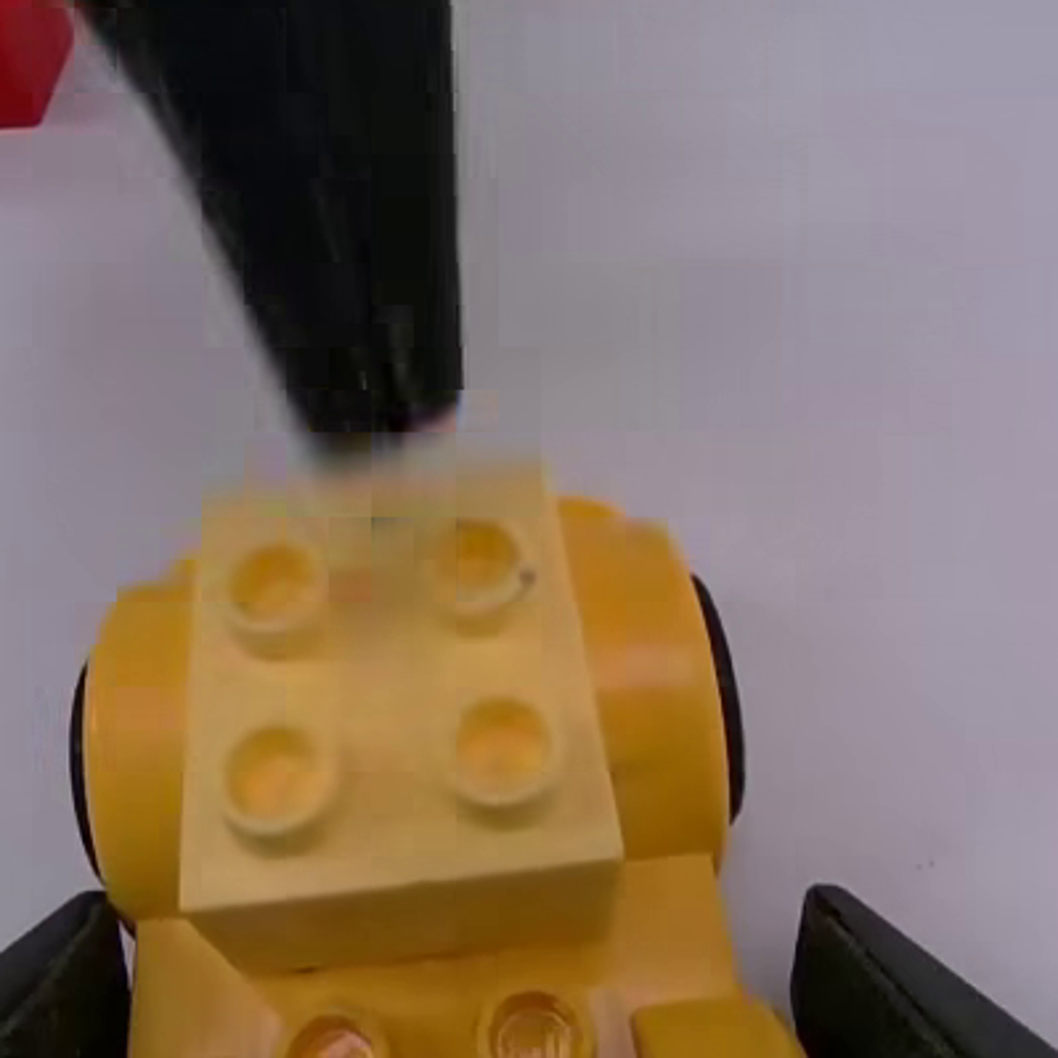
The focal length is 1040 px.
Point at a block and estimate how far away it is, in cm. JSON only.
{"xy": [399, 796], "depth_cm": 7.7}
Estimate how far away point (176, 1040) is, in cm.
8.1
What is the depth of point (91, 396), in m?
0.16
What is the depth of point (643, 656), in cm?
9.0
